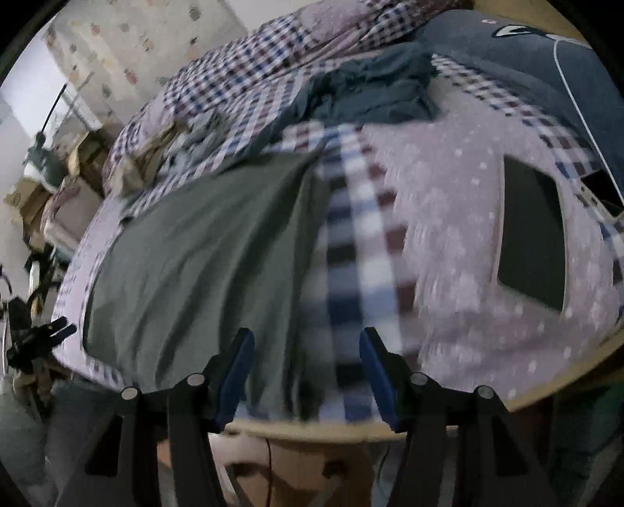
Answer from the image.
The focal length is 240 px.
The surface at (178, 243) is at a depth of 10.0 in.
Between the surface at (255, 98) and the surface at (261, 402), the one more in the foreground is the surface at (261, 402).
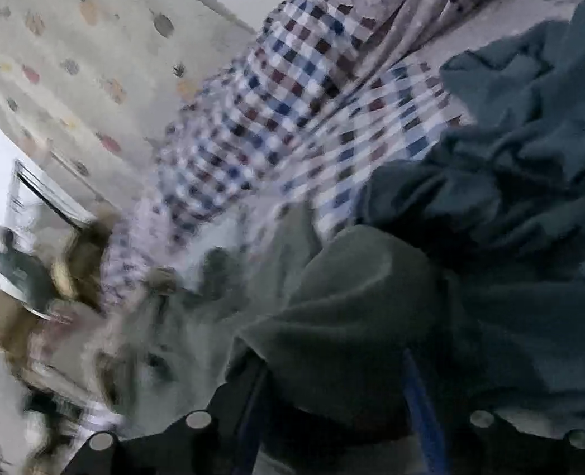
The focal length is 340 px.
The surface at (243, 124) is at a depth of 26.3 in.
Between the surface at (316, 330) and the surface at (155, 351), the one more in the foreground is the surface at (316, 330).
